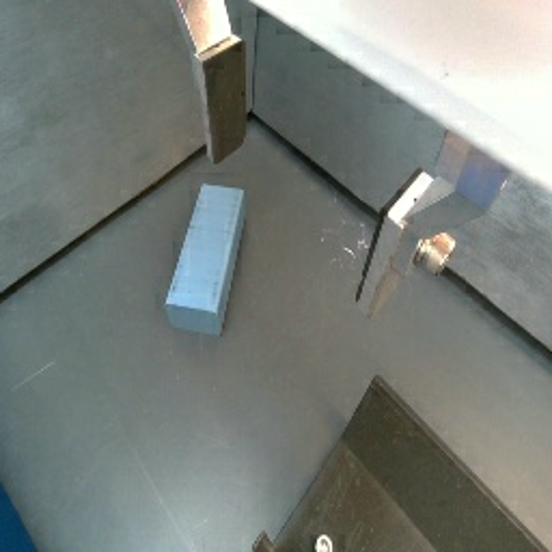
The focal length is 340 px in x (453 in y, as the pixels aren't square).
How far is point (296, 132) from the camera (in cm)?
35.9
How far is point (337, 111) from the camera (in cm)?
33.4
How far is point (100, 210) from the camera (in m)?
0.309
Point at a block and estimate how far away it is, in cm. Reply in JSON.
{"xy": [201, 281], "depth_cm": 25.6}
